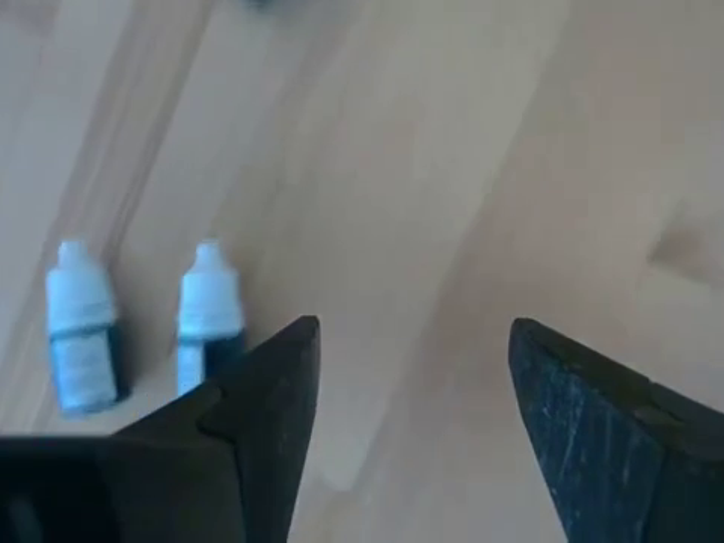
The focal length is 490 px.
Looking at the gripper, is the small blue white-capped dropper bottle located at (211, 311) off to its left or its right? Left, no doubt.
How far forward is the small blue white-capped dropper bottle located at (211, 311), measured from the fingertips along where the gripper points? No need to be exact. 1 inch forward.
